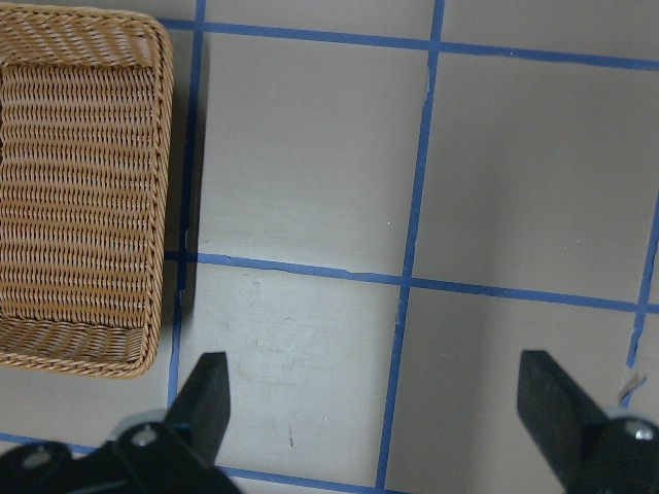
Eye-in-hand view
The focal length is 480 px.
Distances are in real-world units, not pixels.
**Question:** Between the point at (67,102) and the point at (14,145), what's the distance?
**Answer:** Best guess: 0.074 m.

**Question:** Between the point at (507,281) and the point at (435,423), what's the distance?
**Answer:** Best guess: 0.170 m.

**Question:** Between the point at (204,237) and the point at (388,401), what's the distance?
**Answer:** Best guess: 0.263 m.

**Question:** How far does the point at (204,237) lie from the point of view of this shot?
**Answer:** Roughly 0.509 m from the viewpoint.

